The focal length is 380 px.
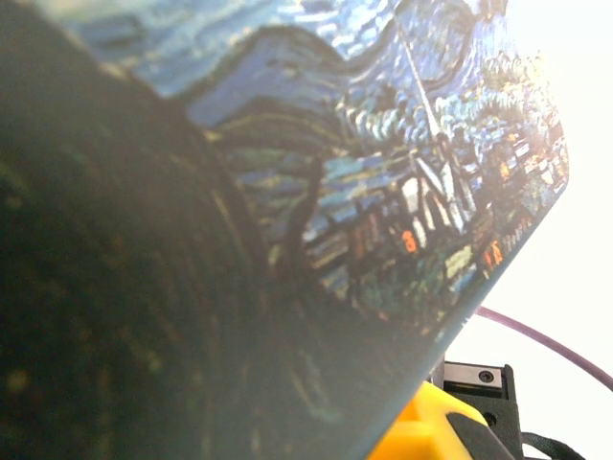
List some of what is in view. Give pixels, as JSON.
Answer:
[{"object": "lid", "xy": [383, 144]}]

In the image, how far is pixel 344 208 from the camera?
2.46 inches

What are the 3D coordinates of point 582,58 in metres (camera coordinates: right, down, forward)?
(0.384, -0.235, 0.510)

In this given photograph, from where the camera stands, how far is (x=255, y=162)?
0.06 m

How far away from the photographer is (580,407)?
57.2cm

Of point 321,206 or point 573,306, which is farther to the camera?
point 573,306

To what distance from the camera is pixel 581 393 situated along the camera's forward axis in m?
0.57

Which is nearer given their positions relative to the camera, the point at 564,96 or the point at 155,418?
the point at 155,418

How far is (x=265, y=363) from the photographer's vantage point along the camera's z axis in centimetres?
5.0

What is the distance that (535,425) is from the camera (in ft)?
1.91

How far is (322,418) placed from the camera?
5.3 cm

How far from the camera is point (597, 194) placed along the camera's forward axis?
62.0 cm

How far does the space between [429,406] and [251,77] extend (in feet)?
0.20

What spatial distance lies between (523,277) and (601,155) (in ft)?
0.80

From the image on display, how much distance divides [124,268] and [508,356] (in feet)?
2.29

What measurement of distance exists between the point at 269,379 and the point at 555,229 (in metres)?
0.72

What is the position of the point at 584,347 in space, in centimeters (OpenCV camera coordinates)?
(44.5, 18.3, 58.7)
